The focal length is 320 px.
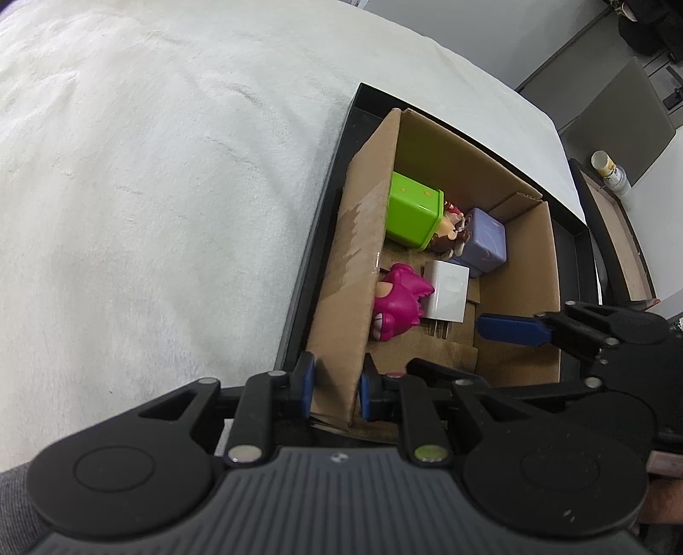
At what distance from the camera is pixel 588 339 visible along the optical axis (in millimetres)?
129

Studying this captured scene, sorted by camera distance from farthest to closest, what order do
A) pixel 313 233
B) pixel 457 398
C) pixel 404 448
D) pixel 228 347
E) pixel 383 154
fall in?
pixel 313 233 → pixel 228 347 → pixel 383 154 → pixel 457 398 → pixel 404 448

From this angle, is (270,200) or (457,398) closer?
(457,398)

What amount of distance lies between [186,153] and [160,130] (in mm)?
41

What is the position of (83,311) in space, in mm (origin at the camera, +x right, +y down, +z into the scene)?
(-178, 18, 169)

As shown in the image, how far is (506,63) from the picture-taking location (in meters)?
1.17

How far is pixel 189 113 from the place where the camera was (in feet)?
0.79

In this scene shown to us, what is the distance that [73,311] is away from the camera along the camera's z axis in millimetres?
165

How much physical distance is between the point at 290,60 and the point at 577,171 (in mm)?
627

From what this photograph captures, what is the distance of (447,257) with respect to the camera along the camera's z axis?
26.6 centimetres

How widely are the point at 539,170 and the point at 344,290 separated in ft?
1.60

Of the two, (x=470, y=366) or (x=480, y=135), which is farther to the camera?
(x=480, y=135)

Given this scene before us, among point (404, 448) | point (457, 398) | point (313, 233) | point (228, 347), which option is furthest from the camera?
point (313, 233)

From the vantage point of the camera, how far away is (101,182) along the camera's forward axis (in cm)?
19.4

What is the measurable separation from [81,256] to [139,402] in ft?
0.37

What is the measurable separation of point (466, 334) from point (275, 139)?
24.5cm

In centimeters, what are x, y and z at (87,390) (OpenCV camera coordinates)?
(-17.0, 7.1, 15.7)

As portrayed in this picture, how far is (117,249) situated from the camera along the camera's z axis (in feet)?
0.62

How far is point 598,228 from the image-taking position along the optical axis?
496 millimetres

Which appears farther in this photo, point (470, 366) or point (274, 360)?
point (470, 366)

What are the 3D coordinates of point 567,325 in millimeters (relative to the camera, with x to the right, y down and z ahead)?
(129, 23, 145)

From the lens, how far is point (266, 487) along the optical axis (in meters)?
0.05

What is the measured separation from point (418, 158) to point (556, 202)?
286mm
